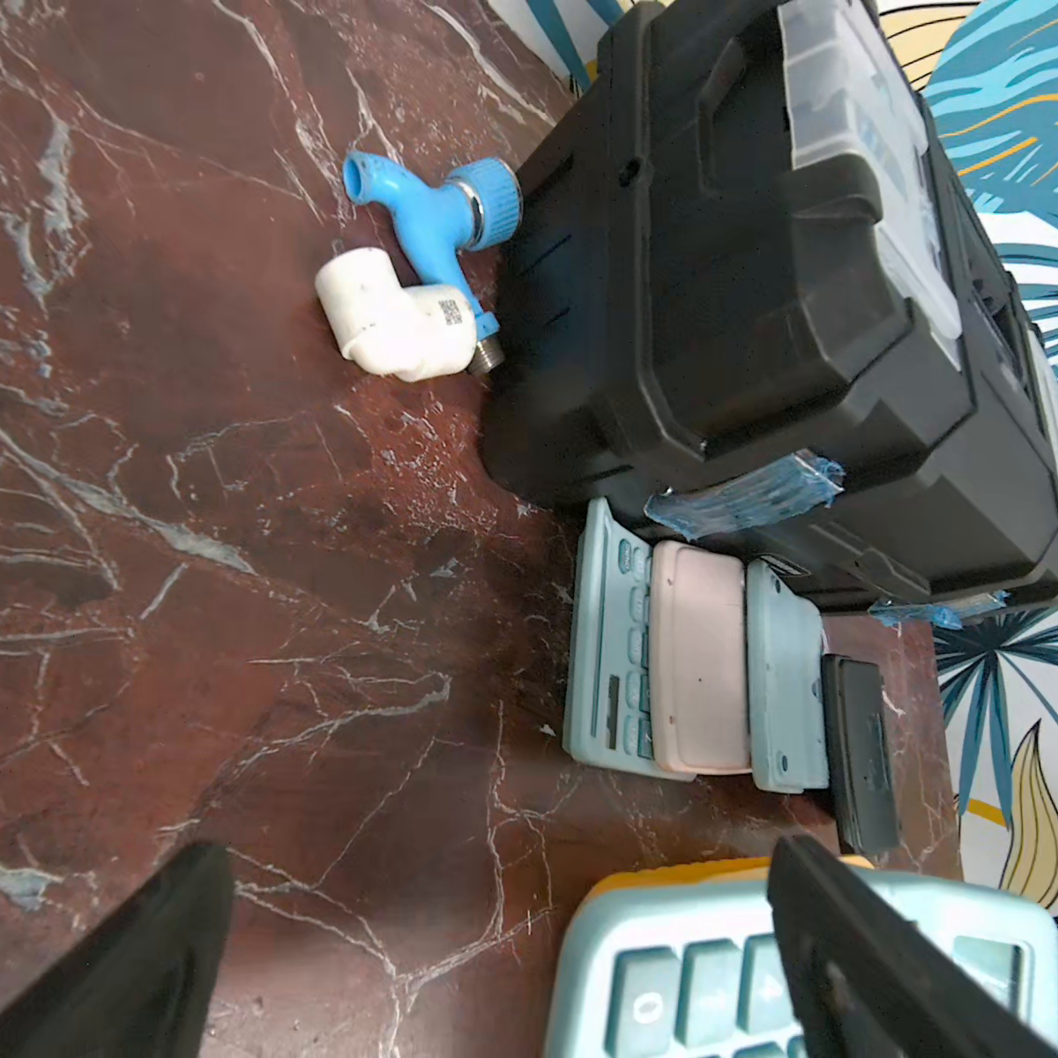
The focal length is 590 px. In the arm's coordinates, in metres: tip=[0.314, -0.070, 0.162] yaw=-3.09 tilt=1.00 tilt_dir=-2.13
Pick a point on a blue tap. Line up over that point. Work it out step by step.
Blue tap: at (450, 218)
Spot straight below the gripper: (210, 785)
Offset right in the image ≈ 0.068 m
Offset up in the image ≈ 0.237 m
Image right, in the arm's axes = (cos(yaw), sin(yaw)) = (cos(-3.09), sin(-3.09)) = (-0.999, -0.052)
Image up, in the arm's axes = (-sin(yaw), cos(yaw)) = (0.052, -0.999)
Move = offset right * image right + offset up * image up = 0.068 * (-0.999, -0.052) + 0.237 * (0.052, -0.999) = (-0.056, -0.240) m
Goal = tip + move = (0.314, -0.070) + (-0.056, -0.240) = (0.258, -0.310) m
Distance to move = sqrt((-0.056)^2 + (-0.240)^2) = 0.246 m
Lined up already (within 0.02 m)? 0.246 >= 0.02, so no
